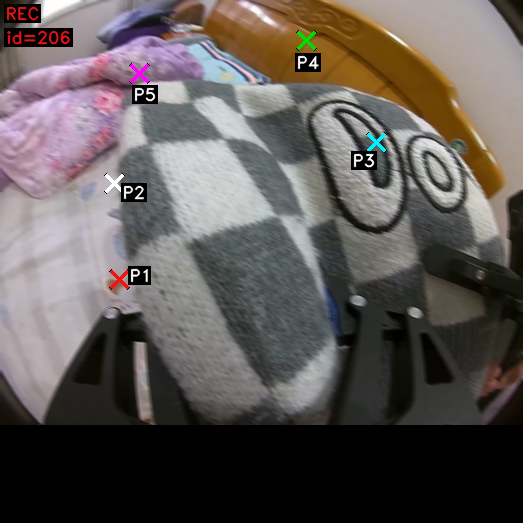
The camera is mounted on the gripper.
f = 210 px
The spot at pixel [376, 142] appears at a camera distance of 109 mm.
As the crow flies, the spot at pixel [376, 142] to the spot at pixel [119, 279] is 563 mm.
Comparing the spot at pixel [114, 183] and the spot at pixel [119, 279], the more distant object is the spot at pixel [114, 183].
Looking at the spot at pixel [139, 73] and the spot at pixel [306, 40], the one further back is the spot at pixel [306, 40].
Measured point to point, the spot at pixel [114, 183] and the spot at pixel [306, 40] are 854 mm apart.
